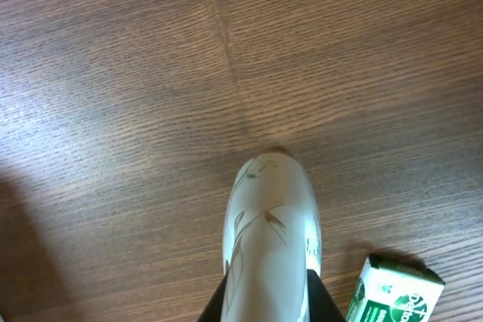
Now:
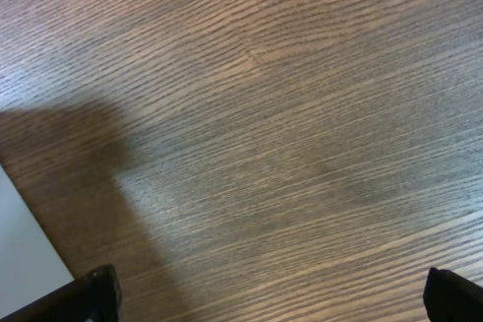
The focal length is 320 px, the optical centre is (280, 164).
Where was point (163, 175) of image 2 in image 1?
[78, 236]
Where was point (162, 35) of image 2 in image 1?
[83, 136]
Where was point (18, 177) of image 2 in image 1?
out of view
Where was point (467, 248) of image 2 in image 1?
hidden
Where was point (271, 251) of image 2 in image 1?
[159, 298]
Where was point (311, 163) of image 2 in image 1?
[192, 238]
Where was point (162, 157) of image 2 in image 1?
[78, 223]
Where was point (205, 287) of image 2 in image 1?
[107, 320]
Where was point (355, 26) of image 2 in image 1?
[227, 147]
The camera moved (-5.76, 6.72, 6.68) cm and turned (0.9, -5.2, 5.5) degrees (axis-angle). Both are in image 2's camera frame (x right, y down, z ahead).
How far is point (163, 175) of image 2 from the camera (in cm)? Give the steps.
In image 1: (78, 236)
Lens distortion: small
Corrected for the turn = (78, 236) rotated by (-0.9, 5.2, -5.5) degrees = (123, 254)
Parallax in y = 254 − 175 = 79 px
Pixels from centre = 254 − 164 = 90 px
Depth = (focal length × move down − pixels from centre × move ahead) / parallax = (320 × 6.72 − 90 × 6.68) / 79 = (2150.4 − 601.2) / 79 = 1549.2 / 79 = 19.6 cm
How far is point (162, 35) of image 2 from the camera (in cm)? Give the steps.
In image 1: (83, 136)
Lens distortion: small
Corrected for the turn = (83, 136) rotated by (-0.9, 5.2, -5.5) degrees = (120, 159)
Parallax in y = 159 − 35 = 124 px
Pixels from centre = 159 − 164 = -5 px
Depth = (focal length × move down − pixels from centre × move ahead) / parallax = (320 × 6.72 − (-5) × 6.68) / 124 = (2150.4 − (-33.4)) / 124 = 2183.8 / 124 = 17.6 cm
